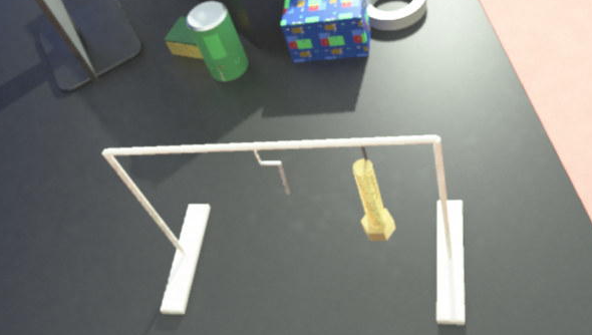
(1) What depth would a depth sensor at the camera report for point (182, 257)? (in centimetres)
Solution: 87.0
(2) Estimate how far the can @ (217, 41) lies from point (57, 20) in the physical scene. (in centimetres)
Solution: 24.5
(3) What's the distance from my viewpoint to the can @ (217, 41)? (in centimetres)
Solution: 99.2
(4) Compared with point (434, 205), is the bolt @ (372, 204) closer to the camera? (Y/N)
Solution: Y
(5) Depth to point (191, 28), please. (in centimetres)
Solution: 98.1
